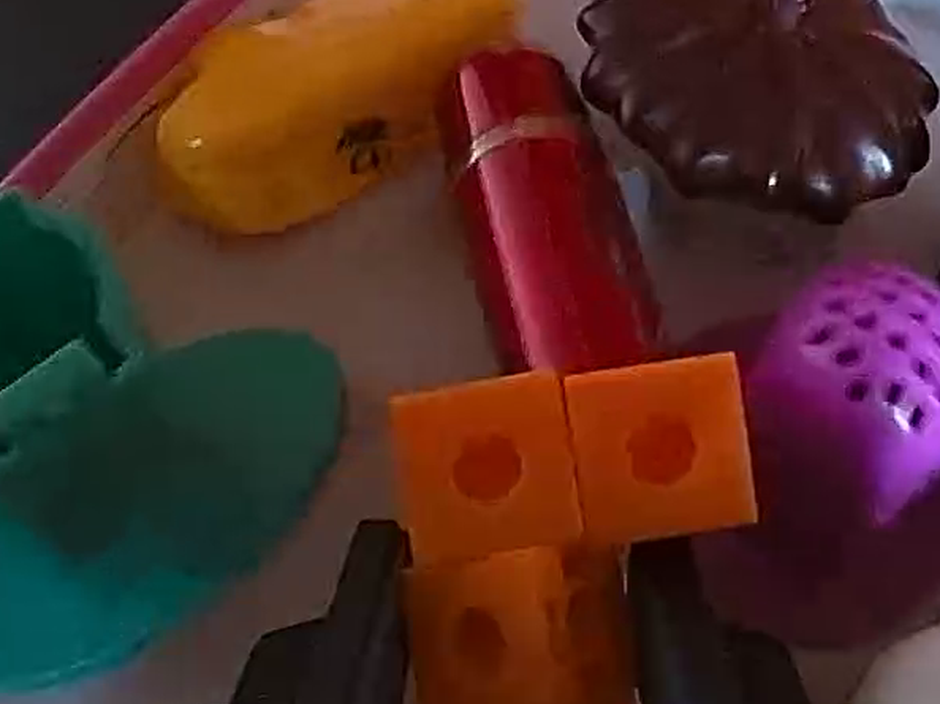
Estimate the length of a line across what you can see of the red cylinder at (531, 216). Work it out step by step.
Physical span ≈ 2.4 cm
Edge pixels: (467, 235), (617, 191)
Span in pixels = √((617 - 467)² + (235 - 191)²) = 156 px
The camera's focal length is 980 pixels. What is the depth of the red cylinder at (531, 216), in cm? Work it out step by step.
Depth = focal length × physical span / span in pixels = 980 × 2.4 / 156 = 15.1 cm
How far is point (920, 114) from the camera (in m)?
0.153
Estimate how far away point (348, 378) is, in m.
0.148
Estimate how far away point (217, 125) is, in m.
0.144
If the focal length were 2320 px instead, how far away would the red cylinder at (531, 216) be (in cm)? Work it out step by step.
Depth = focal length × physical span / span in pixels = 2320 × 2.4 / 156 = 35.7 cm
